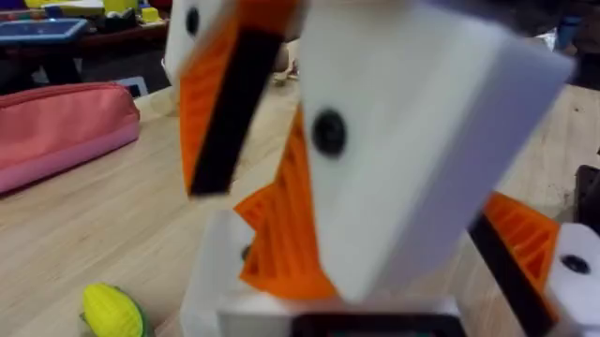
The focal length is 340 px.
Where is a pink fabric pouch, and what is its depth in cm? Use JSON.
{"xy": [56, 126], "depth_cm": 45.2}
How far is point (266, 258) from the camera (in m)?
0.121
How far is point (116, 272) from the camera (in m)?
0.337
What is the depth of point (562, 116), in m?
0.645
